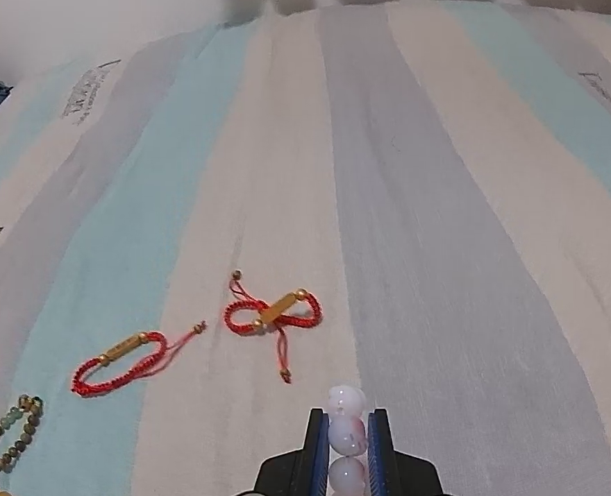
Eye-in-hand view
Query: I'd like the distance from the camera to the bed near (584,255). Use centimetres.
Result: 31.3 centimetres or so.
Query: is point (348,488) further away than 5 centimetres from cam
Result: yes
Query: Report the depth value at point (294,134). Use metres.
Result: 0.542 metres.
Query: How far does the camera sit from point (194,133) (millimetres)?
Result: About 596 millimetres.
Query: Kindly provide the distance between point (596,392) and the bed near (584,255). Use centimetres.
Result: Looks like 13.9 centimetres.
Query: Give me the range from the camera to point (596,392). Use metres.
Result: I'd say 0.220 metres.
